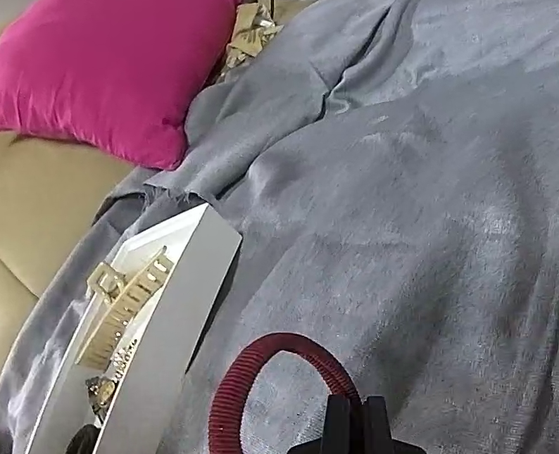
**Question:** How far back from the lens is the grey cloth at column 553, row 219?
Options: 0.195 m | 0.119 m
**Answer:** 0.195 m

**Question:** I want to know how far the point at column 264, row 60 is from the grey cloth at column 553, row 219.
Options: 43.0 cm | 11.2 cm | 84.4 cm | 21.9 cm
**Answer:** 43.0 cm

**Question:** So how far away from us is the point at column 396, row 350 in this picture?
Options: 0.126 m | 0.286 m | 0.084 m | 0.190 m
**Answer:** 0.190 m

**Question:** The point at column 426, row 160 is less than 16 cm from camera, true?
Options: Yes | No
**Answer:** No

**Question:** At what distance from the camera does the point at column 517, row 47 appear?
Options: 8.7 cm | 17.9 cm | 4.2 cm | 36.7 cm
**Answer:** 36.7 cm

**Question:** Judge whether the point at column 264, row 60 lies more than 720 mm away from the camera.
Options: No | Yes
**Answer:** No

